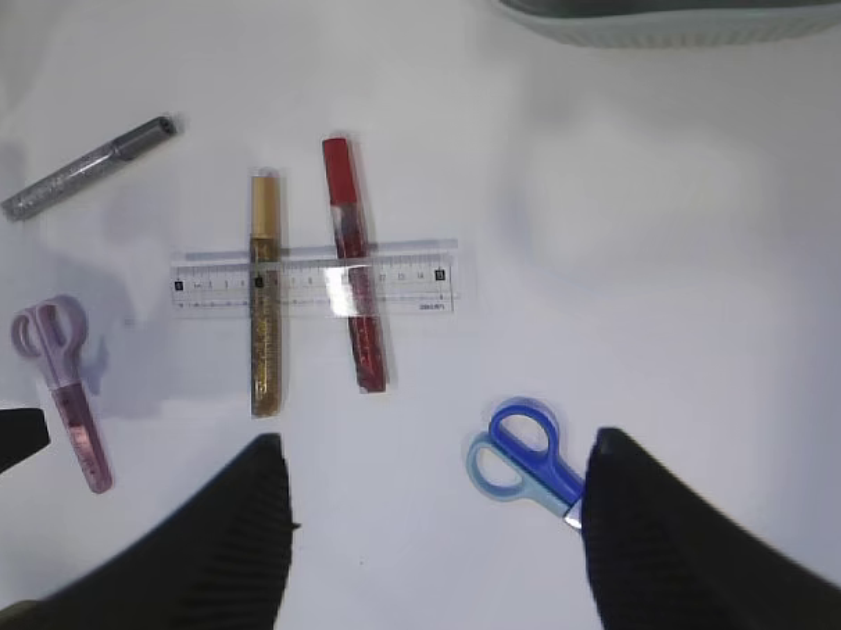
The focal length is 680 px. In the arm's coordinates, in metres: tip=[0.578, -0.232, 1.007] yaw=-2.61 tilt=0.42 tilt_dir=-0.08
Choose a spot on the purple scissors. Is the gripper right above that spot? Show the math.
Purple scissors: at (42, 340)
Where the gripper would land: (581, 280)
Error right in the image ≈ -0.325 m
Error up in the image ≈ -0.052 m
Image right, in the arm's axes = (cos(yaw), sin(yaw)) = (cos(-2.61), sin(-2.61)) = (-0.862, -0.507)
Image up, in the arm's axes = (-sin(yaw), cos(yaw)) = (0.507, -0.862)
Move = error right × image right + error up × image up = -0.325 × (-0.862, -0.507) + (-0.052) × (0.507, -0.862) = (0.254, 0.210) m
Goal = tip + move = (0.578, -0.232) + (0.254, 0.210) = (0.832, -0.022) m
Distance to move = √(0.254² + 0.210²) = 0.330 m
Lined up (within 0.02 m)? 0.330 ≥ 0.02, so no
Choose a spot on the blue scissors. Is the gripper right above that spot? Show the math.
Blue scissors: at (548, 482)
Where the gripper would land: (581, 280)
Error right in the image ≈ -0.010 m
Error up in the image ≈ -0.098 m
Image right, in the arm's axes = (cos(yaw), sin(yaw)) = (cos(-2.61), sin(-2.61)) = (-0.862, -0.507)
Image up, in the arm's axes = (-sin(yaw), cos(yaw)) = (0.507, -0.862)
Move = error right × image right + error up × image up = -0.010 × (-0.862, -0.507) + (-0.098) × (0.507, -0.862) = (-0.041, 0.090) m
Goal = tip + move = (0.578, -0.232) + (-0.041, 0.090) = (0.537, -0.142) m
Distance to move = √((-0.041)² + 0.090²) = 0.099 m
Lined up (within 0.02 m)? 0.099 ≥ 0.02, so no
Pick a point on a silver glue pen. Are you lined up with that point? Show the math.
Silver glue pen: at (104, 160)
Where the gripper would land: (581, 280)
Error right in the image ≈ -0.266 m
Error up in the image ≈ 0.057 m
Image right, in the arm's axes = (cos(yaw), sin(yaw)) = (cos(-2.61), sin(-2.61)) = (-0.862, -0.507)
Image up, in the arm's axes = (-sin(yaw), cos(yaw)) = (0.507, -0.862)
Move = error right × image right + error up × image up = -0.266 × (-0.862, -0.507) + 0.057 × (0.507, -0.862) = (0.258, 0.086) m
Goal = tip + move = (0.578, -0.232) + (0.258, 0.086) = (0.836, -0.146) m
Distance to move = √(0.258² + 0.086²) = 0.272 m
Lined up (within 0.02 m)? 0.272 ≥ 0.02, so no
